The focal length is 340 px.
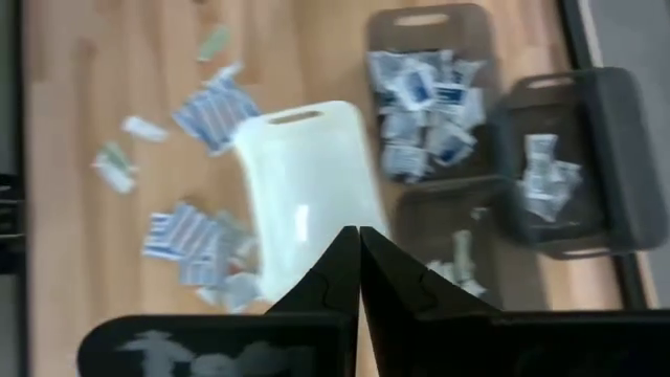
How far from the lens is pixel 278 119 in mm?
400

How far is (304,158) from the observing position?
43.8 centimetres

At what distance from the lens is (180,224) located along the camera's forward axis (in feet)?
1.382

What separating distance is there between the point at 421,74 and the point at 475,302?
0.379 meters

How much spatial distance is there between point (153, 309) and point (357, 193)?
292 mm

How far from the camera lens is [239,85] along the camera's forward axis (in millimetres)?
452

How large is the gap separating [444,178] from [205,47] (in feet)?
1.185

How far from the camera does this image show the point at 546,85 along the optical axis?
1.279ft

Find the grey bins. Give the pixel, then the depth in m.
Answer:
(429, 94), 0.402 m

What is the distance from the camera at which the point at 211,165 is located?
44.0 cm

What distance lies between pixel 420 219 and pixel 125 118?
1.337 feet

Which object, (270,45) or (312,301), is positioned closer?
(312,301)

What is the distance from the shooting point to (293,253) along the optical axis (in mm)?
421

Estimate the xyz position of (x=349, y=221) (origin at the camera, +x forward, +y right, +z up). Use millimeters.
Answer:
(427, 21, -42)

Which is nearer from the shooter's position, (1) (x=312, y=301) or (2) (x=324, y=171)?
(1) (x=312, y=301)

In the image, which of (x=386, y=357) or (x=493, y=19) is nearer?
(x=386, y=357)

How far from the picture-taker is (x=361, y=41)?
45.8 centimetres

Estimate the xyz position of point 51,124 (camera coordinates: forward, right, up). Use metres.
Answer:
(0.449, -0.374, 0.084)
